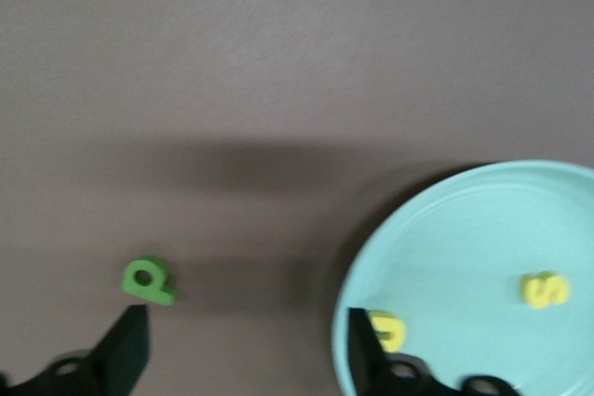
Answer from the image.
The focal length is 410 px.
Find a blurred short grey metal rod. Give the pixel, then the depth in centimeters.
I can't answer that: there isn't a blurred short grey metal rod in the photo.
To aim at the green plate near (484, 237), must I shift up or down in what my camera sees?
Up, toward the green plate near (484, 237).
